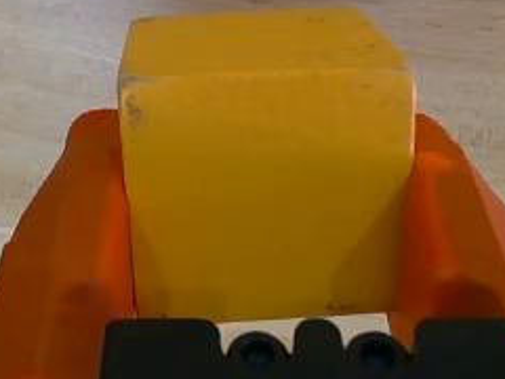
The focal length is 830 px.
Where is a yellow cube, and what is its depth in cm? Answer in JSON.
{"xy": [268, 123], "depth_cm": 11.3}
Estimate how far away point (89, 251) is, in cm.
10.3
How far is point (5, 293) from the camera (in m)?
0.099
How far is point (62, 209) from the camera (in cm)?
11.1
